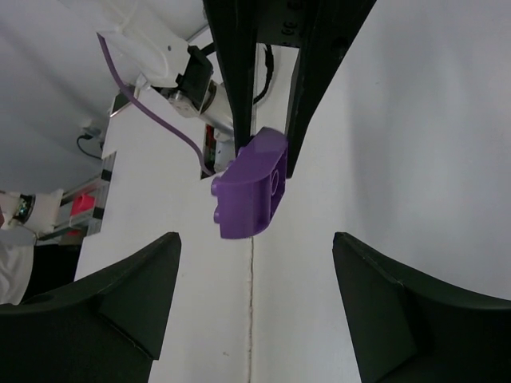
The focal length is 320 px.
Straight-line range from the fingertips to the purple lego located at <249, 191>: 29 mm.
